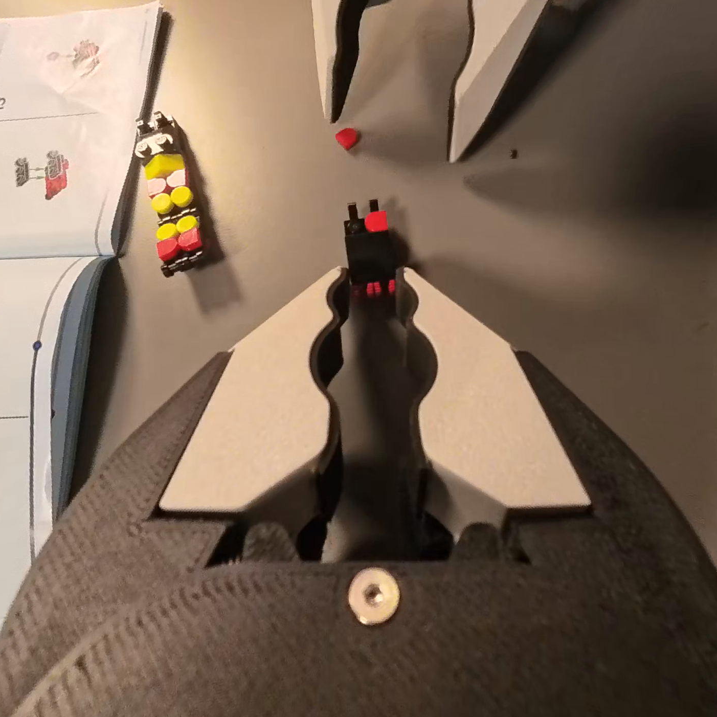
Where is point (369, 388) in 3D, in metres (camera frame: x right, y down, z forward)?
(0.005, 0.009, 0.146)

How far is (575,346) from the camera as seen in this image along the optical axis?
0.455ft

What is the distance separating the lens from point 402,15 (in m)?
0.17

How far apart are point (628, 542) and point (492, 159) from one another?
143 mm

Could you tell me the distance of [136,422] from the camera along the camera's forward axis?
0.510 ft

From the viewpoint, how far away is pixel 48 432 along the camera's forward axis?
14.3 cm

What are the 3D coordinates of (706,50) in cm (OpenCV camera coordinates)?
(14.5, -12.9, 15.0)

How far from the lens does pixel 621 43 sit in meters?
0.16

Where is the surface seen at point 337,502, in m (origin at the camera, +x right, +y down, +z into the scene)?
(-0.006, 0.044, 0.136)

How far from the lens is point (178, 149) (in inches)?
6.52

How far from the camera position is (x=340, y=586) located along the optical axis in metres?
0.05

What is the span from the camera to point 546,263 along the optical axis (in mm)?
145

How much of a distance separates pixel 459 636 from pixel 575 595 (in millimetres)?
16

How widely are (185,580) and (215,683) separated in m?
0.01

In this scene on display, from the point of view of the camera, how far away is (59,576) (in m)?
0.06
